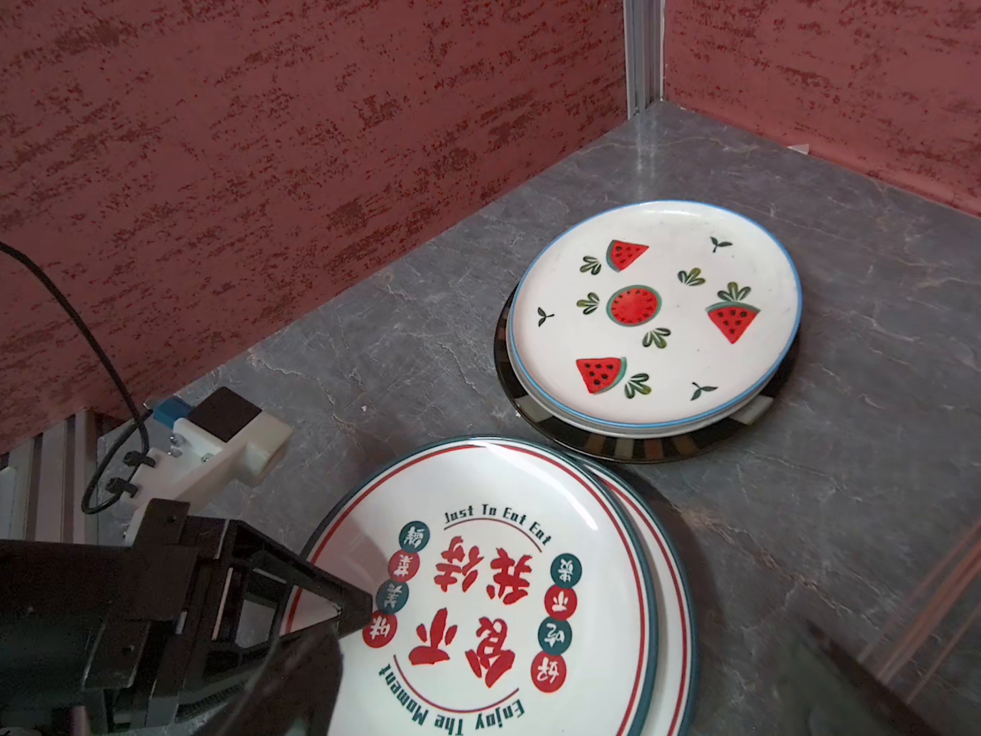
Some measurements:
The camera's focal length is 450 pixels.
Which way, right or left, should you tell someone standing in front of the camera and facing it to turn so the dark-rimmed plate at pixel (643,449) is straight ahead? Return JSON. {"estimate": "left"}
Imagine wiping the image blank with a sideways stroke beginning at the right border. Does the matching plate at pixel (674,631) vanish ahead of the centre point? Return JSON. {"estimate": "yes"}
